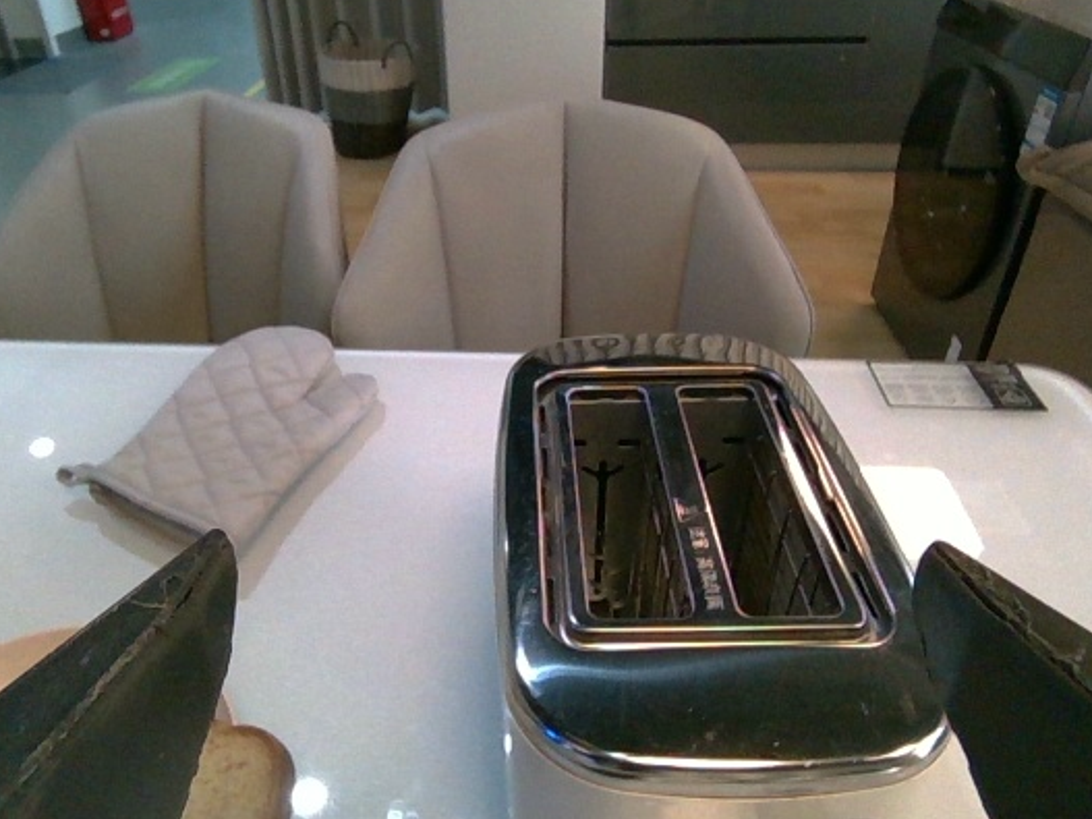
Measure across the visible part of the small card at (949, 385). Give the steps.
Actual size ≈ 13.4 cm
Edges: (879, 384), (1028, 387)
Apparent size = √((1028 − 879)² + (387 − 384)²) = 149 px
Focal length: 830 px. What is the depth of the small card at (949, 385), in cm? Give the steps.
Distance from the camera = focal length × actual size ÷ apparent size = 830 × 13.4 ÷ 149 = 74.6 cm
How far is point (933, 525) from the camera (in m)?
0.599
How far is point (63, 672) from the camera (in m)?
0.073
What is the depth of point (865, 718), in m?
0.251
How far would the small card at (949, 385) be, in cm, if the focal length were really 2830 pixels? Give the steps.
Distance from the camera = focal length × actual size ÷ apparent size = 2830 × 13.4 ÷ 149 = 254.5 cm
